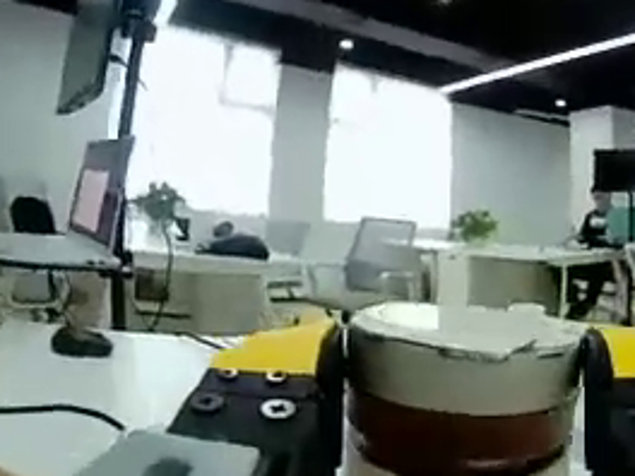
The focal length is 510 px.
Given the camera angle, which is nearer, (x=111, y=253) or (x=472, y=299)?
(x=111, y=253)

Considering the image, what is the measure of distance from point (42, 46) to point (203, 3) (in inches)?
64.01

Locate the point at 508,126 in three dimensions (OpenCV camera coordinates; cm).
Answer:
(229.8, -132.4, 569.8)

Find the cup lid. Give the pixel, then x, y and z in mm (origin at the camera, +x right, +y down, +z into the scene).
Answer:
(465, 383), at (27, 29, 94)

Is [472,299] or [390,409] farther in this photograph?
[472,299]

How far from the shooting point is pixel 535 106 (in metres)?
5.554

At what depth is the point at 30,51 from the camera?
3.809 meters

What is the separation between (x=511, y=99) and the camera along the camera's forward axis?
5469mm

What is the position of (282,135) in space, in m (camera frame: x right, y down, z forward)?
(-0.351, -0.982, 4.922)

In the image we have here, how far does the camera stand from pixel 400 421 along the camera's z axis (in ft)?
0.330

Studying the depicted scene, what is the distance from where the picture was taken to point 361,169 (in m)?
5.248

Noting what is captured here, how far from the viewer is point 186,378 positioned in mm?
689

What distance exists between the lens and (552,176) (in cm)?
581.1

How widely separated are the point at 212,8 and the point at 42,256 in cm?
419.9

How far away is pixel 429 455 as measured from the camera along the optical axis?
9.7cm

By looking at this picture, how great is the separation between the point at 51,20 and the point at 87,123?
1.020m

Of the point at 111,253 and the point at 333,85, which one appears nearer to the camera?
the point at 111,253

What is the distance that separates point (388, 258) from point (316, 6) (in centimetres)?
239.2
